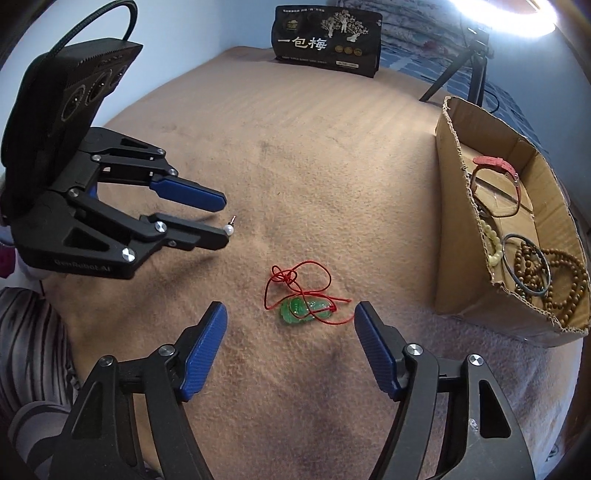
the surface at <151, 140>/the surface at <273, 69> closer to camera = surface at <151, 140>
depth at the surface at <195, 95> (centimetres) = 33
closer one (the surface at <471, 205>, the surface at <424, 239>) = surface at <471, 205>
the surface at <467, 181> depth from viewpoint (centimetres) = 10
